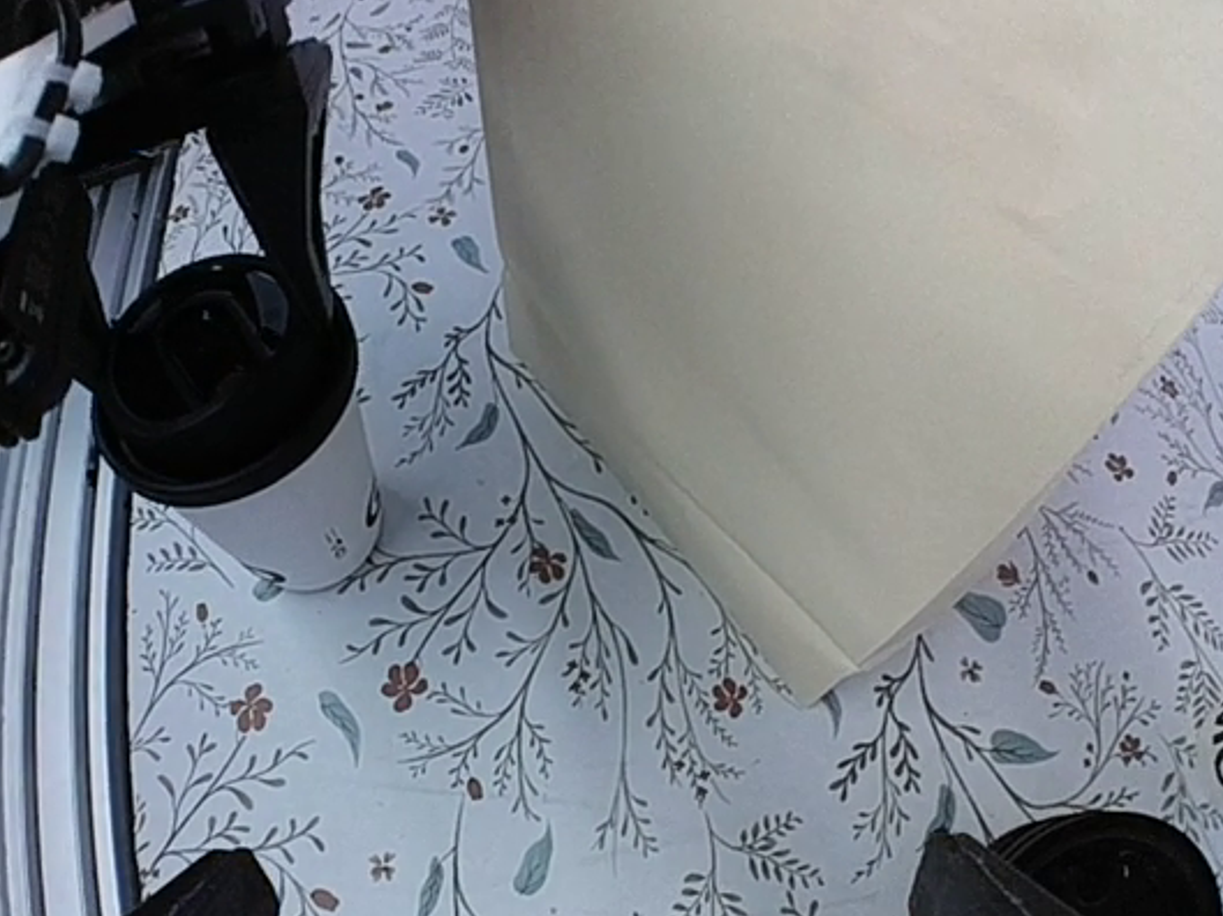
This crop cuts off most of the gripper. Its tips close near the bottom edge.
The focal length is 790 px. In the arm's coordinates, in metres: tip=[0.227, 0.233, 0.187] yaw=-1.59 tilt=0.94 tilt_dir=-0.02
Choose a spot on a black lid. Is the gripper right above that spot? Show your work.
Black lid: at (227, 382)
Going straight down, the gripper lands at: (584, 892)
Gap right in the picture ~ -0.096 m
Gap up in the picture ~ 0.126 m
Picture right, in the arm's axes = (cos(yaw), sin(yaw)) = (cos(-1.59), sin(-1.59)) = (-0.019, -1.000)
Picture up, in the arm's axes = (-sin(yaw), cos(yaw)) = (1.000, -0.019)
Move = gap right * picture right + gap up * picture up = -0.096 * (-0.019, -1.000) + 0.126 * (1.000, -0.019) = (0.128, 0.094) m
Target = tip + move = (0.227, 0.233) + (0.128, 0.094) = (0.355, 0.327) m
Length of the move = sqrt(0.128**2 + 0.094**2) = 0.159 m
Lined up (within 0.02 m)? 0.159 >= 0.02, so no
